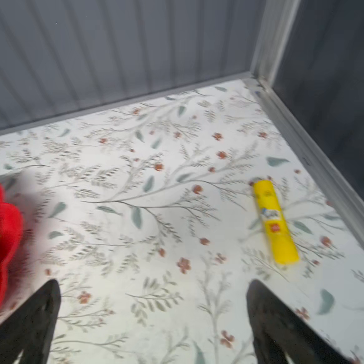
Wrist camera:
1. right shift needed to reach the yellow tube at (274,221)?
Yes
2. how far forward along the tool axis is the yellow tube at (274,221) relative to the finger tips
Roughly 5.4 in
